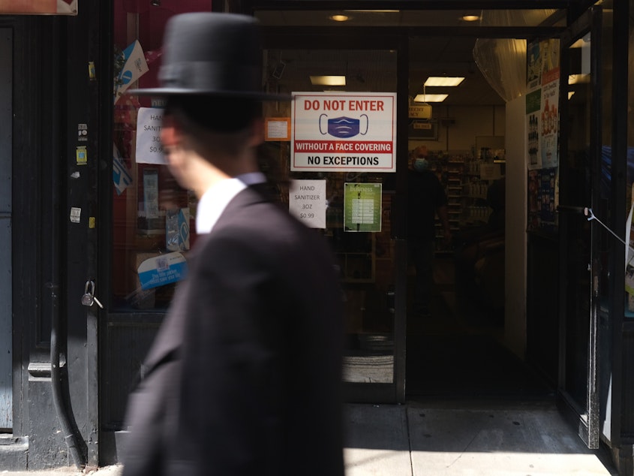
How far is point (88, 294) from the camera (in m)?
4.160
